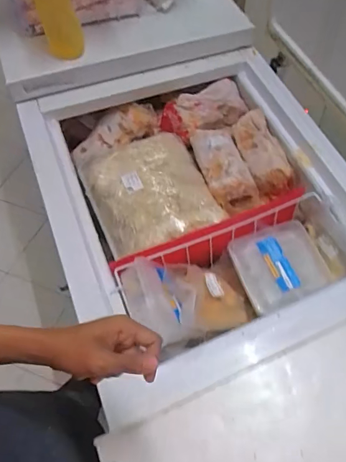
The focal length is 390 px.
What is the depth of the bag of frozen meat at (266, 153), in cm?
104.0
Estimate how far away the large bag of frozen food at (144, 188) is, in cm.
97.5
